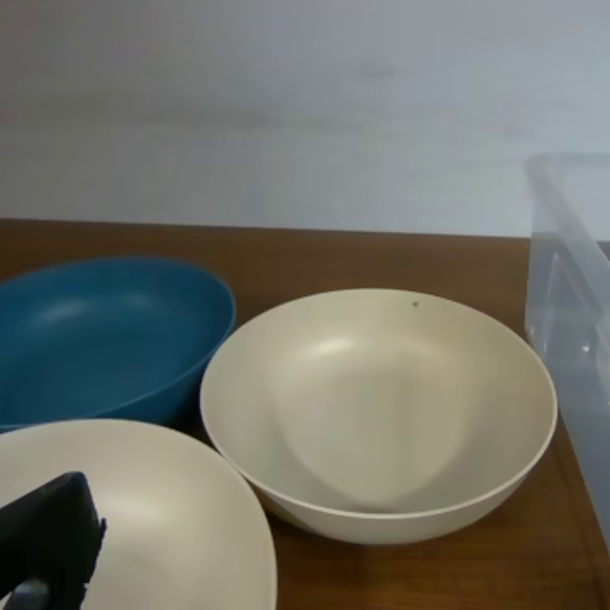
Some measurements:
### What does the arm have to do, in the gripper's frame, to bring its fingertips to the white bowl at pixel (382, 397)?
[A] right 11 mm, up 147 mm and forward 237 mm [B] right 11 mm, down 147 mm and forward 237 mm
B

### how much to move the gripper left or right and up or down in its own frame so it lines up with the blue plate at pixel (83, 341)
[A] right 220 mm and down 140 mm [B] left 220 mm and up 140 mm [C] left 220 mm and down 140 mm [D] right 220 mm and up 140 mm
C

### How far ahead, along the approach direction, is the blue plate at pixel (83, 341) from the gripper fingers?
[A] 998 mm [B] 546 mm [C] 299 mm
C

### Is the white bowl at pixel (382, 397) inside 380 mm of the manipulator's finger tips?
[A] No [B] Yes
B

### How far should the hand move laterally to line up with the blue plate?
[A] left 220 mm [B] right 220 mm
A

